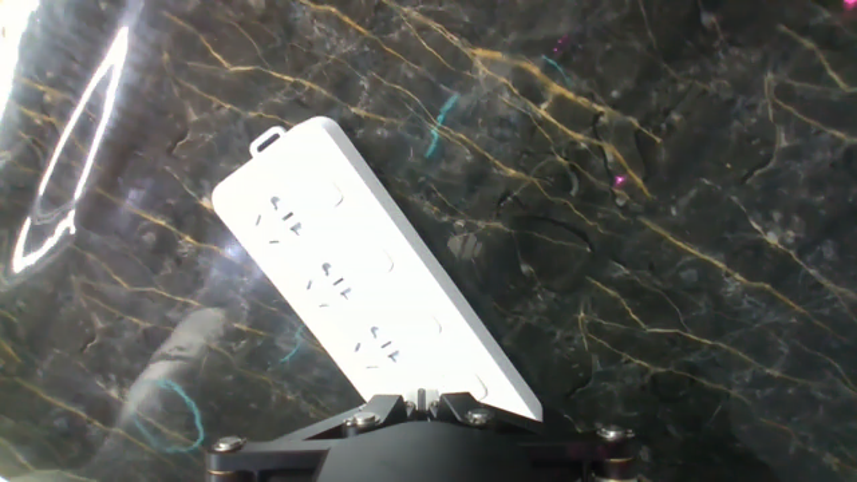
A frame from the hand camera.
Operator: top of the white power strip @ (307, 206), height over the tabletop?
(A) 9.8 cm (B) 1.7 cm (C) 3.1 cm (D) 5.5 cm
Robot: C
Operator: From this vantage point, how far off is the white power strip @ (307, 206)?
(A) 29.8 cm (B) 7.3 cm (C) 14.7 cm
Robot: A
